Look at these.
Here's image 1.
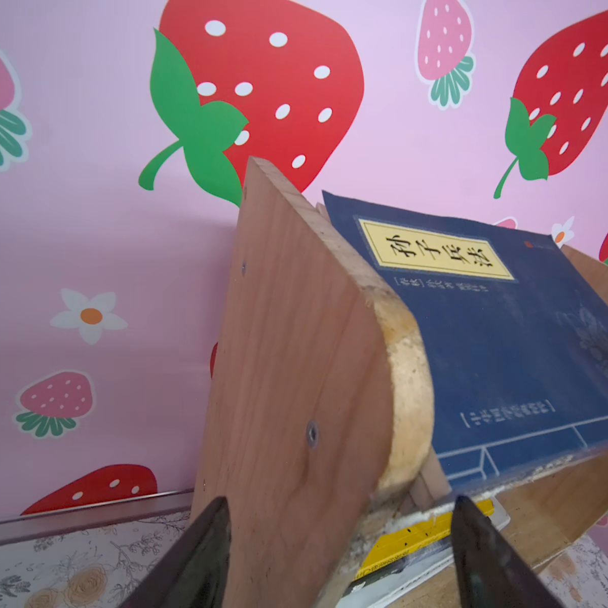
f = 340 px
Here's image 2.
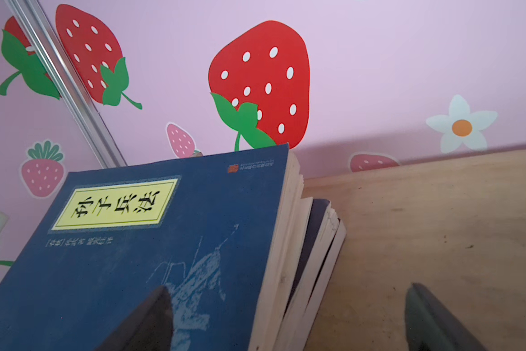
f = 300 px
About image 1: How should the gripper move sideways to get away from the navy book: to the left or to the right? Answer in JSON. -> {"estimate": "left"}
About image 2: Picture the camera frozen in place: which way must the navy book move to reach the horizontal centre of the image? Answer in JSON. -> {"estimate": "right"}
